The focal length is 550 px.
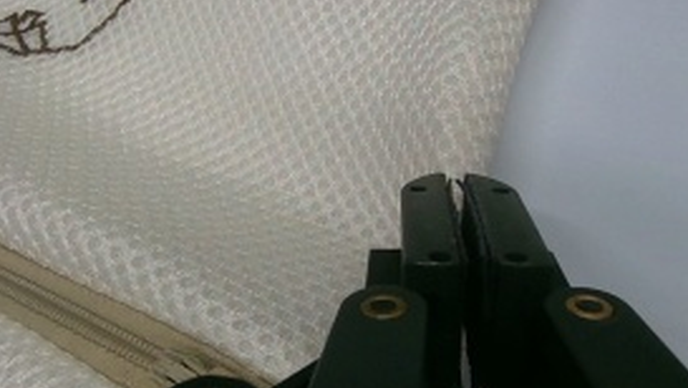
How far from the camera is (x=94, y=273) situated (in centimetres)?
12.6

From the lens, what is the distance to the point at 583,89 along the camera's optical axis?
0.151 m

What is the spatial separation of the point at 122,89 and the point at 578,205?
0.147 metres

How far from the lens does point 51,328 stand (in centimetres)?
12.2

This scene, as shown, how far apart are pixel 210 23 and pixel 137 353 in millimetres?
114

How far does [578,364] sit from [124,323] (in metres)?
0.093

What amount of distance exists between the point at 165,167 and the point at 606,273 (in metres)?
0.127

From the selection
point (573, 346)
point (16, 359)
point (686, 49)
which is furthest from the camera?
point (686, 49)

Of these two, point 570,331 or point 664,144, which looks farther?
point 664,144

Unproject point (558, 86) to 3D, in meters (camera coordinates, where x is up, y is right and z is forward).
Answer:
(0.031, 0.062, 0.153)

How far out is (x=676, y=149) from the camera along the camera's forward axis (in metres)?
0.139

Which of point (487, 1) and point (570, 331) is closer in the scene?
point (570, 331)

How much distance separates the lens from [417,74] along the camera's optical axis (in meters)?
0.151

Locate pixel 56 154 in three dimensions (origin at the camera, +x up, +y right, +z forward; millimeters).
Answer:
(11, -83, 171)

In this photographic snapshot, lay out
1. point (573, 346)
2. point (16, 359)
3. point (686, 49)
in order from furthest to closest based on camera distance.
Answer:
point (686, 49)
point (16, 359)
point (573, 346)

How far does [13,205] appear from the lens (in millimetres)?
143

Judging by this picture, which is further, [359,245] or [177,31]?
[177,31]

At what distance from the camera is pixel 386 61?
0.161 metres

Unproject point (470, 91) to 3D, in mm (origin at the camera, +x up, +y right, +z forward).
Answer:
(26, 32, 137)

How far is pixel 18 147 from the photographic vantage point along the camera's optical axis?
17.2 centimetres

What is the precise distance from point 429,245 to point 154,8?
153mm

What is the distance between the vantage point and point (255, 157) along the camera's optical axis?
0.537ft
